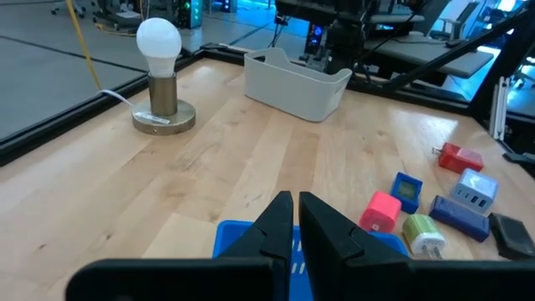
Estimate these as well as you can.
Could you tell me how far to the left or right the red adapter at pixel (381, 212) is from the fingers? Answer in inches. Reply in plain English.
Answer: The left-right offset of the red adapter at pixel (381, 212) with respect to the end effector is 4.3 inches right.
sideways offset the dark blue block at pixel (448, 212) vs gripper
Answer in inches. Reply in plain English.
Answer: For the fingers to line up with the dark blue block at pixel (448, 212), the hand should shift 8.3 inches right.
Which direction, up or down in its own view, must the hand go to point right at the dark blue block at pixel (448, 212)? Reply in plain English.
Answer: In my own camera frame, to point at the dark blue block at pixel (448, 212) I have to go down.
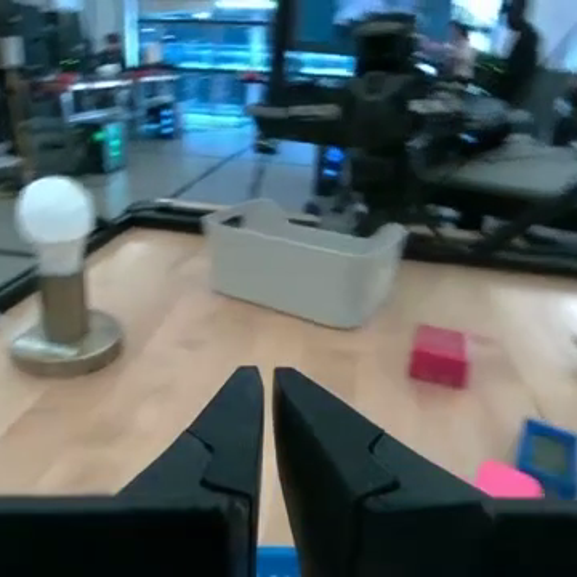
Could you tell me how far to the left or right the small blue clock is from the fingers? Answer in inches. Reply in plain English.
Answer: The left-right offset of the small blue clock with respect to the end effector is 8.6 inches right.
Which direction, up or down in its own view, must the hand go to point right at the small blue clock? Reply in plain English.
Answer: In my own camera frame, to point at the small blue clock I have to go down.
